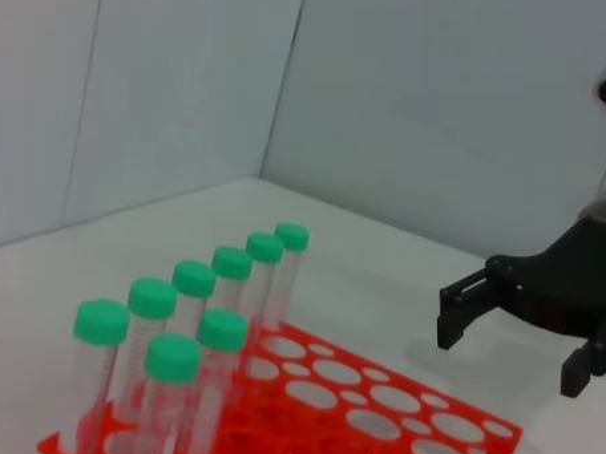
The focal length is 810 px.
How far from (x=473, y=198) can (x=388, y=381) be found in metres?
0.509

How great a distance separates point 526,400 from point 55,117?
424 mm

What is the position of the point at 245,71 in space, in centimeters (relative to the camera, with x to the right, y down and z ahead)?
(-6.4, -17.4, 89.4)

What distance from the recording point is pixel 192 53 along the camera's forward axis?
0.785 m

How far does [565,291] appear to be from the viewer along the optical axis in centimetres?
50.2

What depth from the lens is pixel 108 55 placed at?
0.668 meters

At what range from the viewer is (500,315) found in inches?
30.49

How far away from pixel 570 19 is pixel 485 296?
1.469ft

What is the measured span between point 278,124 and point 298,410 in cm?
62.9

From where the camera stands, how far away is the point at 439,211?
0.955m

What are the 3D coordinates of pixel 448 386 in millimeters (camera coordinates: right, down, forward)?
(107, 118, 608)

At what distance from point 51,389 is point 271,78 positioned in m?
0.575

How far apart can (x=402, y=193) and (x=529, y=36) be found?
0.223 m

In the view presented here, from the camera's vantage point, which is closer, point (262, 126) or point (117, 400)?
point (117, 400)

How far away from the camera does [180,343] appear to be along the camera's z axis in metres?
0.309

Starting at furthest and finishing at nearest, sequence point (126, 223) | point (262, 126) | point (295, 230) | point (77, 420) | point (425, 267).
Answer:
point (262, 126) → point (425, 267) → point (126, 223) → point (295, 230) → point (77, 420)

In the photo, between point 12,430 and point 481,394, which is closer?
point 12,430

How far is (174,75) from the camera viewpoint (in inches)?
30.31

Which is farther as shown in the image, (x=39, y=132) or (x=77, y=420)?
(x=39, y=132)

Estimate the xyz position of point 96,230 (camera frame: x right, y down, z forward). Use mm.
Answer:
(-184, 3, 714)

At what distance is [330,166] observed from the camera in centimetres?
99.2

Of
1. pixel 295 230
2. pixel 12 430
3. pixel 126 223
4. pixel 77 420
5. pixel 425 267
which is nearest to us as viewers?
pixel 77 420

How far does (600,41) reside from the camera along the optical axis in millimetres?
857
